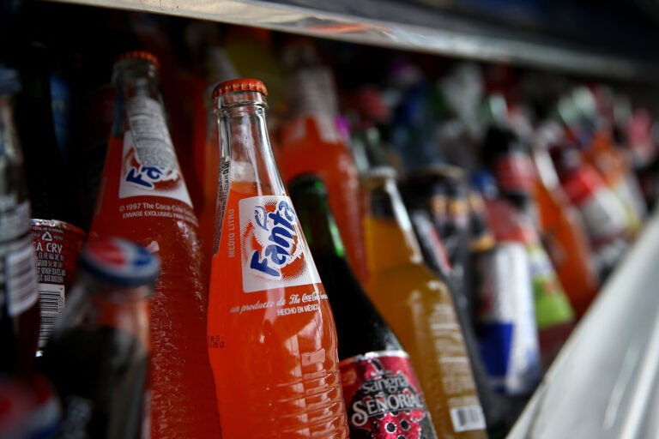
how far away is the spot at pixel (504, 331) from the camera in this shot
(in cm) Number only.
71.6
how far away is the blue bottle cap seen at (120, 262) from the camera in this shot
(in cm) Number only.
39.8
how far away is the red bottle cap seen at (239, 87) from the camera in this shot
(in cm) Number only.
49.9
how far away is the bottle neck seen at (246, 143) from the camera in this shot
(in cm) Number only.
50.9
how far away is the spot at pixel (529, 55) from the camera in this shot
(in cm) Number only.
83.0
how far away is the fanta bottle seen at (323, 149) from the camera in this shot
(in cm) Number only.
71.7
